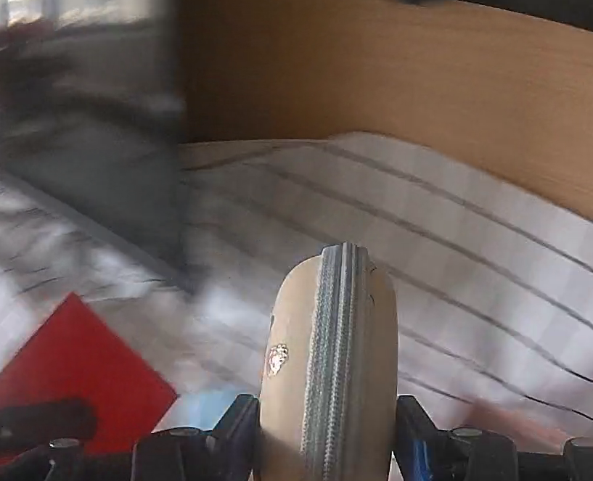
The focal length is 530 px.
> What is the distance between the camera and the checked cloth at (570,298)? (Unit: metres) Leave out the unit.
0.34
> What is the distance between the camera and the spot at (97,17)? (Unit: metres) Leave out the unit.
0.34
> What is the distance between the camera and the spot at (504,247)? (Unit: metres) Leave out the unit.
0.37
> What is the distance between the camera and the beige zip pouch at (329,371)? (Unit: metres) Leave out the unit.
0.12
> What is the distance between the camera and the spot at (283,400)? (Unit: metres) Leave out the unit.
0.12
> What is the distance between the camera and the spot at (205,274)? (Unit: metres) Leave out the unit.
0.51
